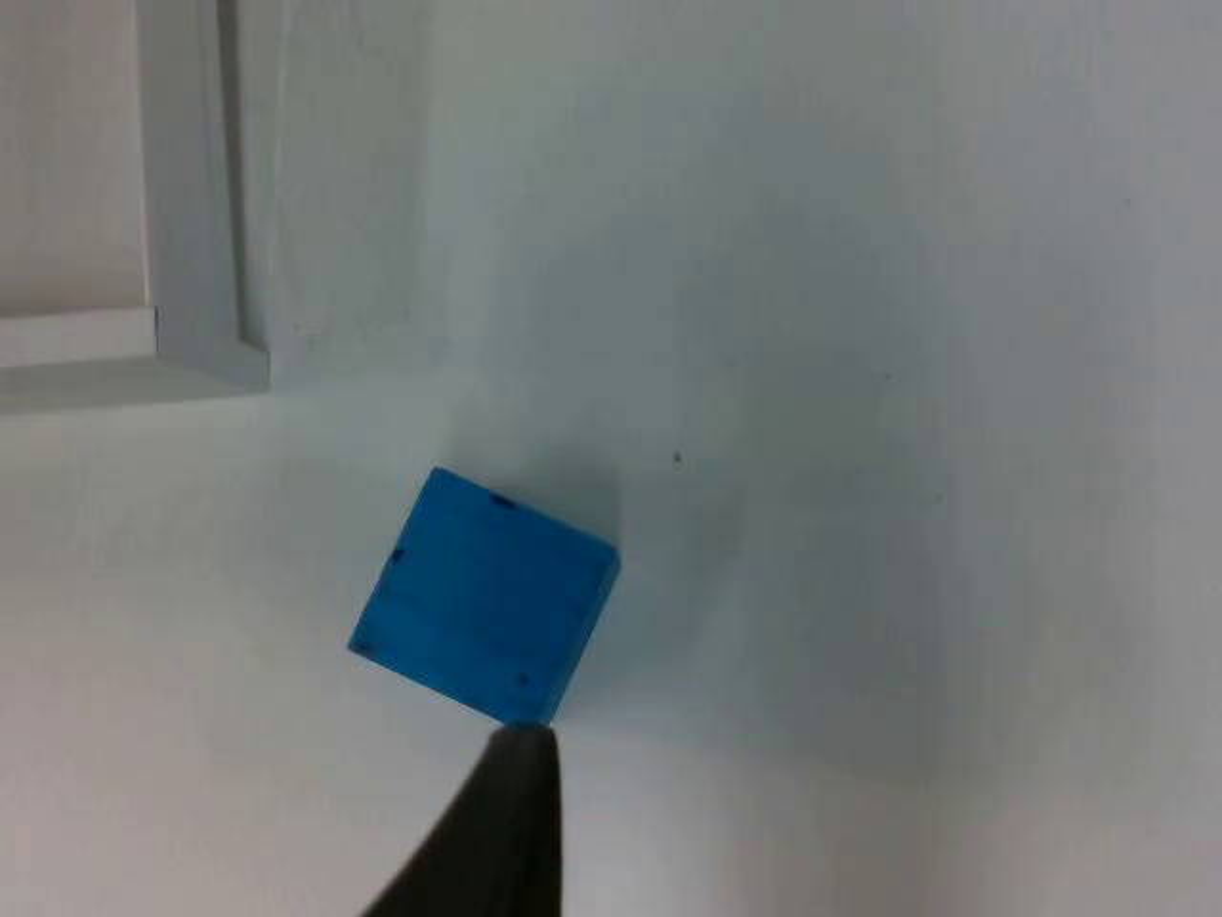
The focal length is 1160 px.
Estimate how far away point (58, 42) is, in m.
0.36
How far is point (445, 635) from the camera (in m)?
0.28
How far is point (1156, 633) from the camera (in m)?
0.32
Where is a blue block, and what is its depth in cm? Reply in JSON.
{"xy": [489, 597], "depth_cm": 28.0}
